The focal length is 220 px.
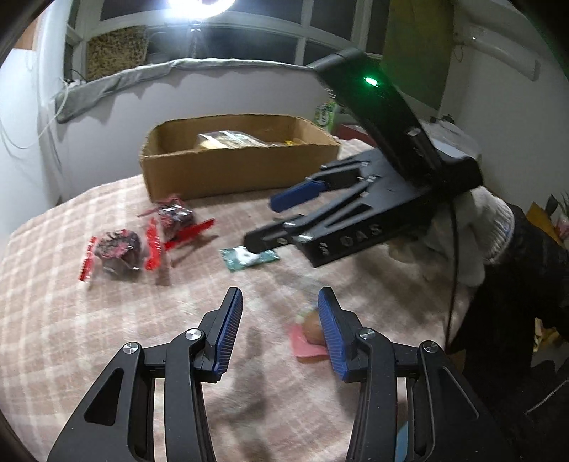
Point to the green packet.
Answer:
(249,257)

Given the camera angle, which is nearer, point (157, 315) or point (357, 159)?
point (157, 315)

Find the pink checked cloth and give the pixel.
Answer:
(89,320)

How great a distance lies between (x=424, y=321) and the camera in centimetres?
15.4

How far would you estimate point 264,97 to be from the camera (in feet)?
2.396

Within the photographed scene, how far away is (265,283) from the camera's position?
0.173m

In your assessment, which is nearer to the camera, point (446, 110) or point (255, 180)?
point (255, 180)

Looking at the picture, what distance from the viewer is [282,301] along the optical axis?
162 mm

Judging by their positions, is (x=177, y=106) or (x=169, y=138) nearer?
(x=169, y=138)

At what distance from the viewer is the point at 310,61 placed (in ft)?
4.668

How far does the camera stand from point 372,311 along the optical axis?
162mm

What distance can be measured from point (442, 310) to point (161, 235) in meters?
0.275

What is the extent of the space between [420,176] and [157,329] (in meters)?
0.196

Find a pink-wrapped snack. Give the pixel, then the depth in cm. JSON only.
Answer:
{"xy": [307, 336], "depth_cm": 13.4}

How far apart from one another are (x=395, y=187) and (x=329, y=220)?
43 millimetres

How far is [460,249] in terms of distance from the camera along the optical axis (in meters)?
0.135

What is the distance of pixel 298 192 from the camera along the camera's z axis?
209mm

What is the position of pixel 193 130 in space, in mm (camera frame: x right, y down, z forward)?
(-152, -185, 329)

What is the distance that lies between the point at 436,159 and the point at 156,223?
0.219 metres

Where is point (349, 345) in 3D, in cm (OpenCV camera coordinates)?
(2.4, 3.9, 6.9)
